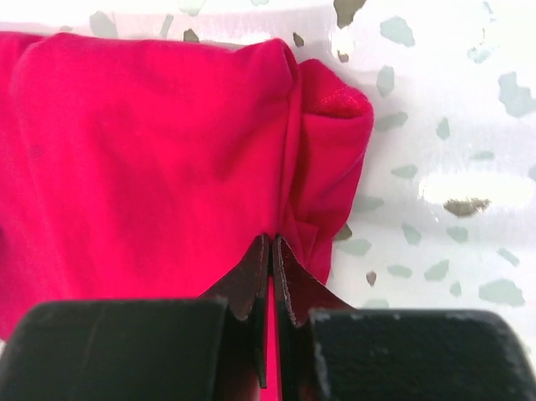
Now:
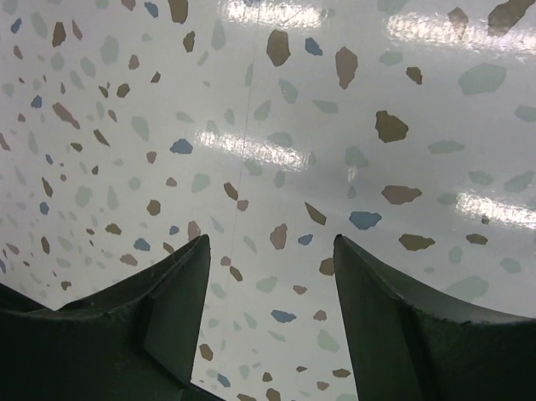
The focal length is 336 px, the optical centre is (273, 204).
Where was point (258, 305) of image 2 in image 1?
out of view
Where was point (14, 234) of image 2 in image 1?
out of view
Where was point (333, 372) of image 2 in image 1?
out of view
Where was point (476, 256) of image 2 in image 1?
out of view
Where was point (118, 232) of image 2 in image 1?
out of view
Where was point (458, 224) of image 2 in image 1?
out of view
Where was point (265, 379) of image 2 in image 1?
out of view
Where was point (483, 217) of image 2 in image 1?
out of view
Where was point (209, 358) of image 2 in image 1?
out of view
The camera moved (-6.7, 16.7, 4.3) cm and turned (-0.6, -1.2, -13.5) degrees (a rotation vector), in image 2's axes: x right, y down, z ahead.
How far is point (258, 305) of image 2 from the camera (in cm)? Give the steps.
Same point in image 1: out of view, so can't triangulate
Depth by eye ≈ 25.9 cm
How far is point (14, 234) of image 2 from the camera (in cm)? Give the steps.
Same point in image 1: out of view, so can't triangulate
Depth by eye ≈ 35.9 cm
